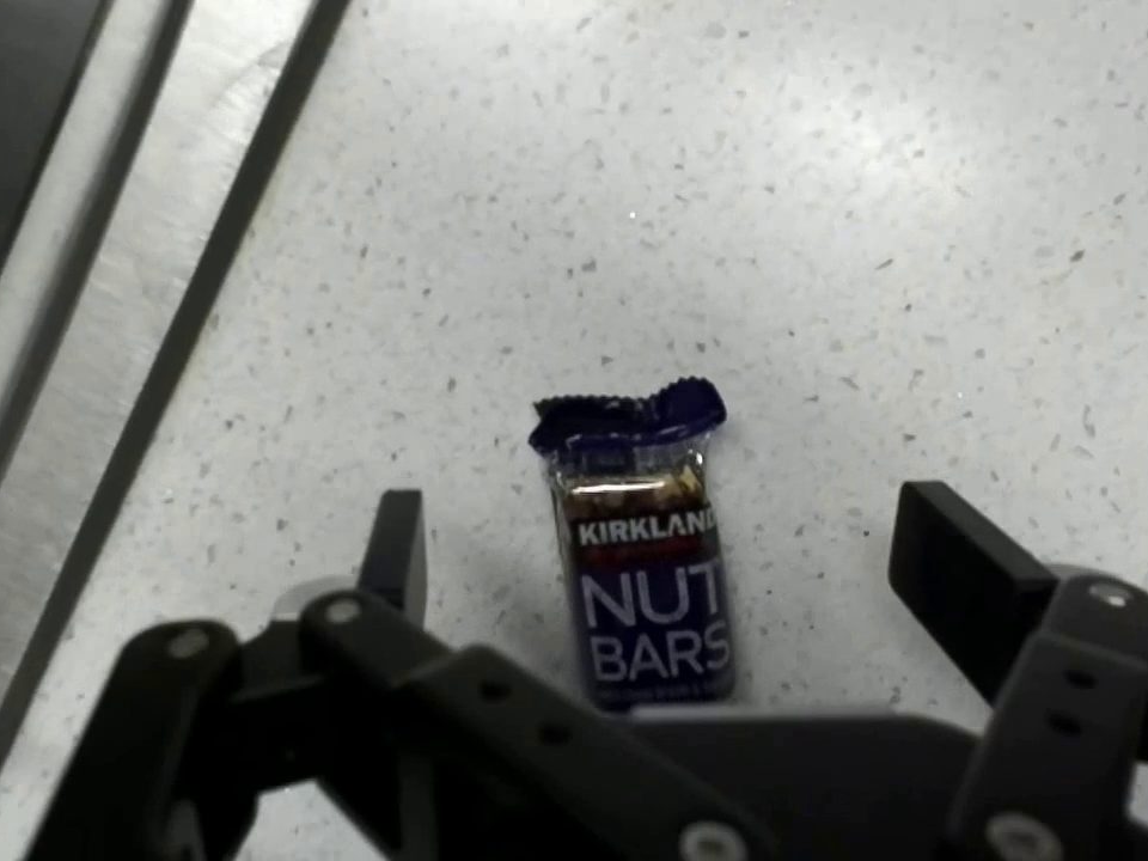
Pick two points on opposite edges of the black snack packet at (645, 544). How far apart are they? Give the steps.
True size ≈ 3.4 cm
Endpoints: (560, 551), (719, 538)
Size in pixels = √((719 − 560)² + (551 − 538)²) = 160 px
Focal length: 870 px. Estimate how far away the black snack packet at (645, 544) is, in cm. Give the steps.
Distance from the camera = focal length × true size ÷ size in pixels = 870 × 3.4 ÷ 160 = 18.5 cm
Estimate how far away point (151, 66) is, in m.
0.198
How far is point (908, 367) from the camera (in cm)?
19.5
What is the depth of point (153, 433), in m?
0.211
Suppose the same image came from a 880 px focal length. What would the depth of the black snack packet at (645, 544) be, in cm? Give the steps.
Distance from the camera = focal length × true size ÷ size in pixels = 880 × 3.4 ÷ 160 = 18.7 cm
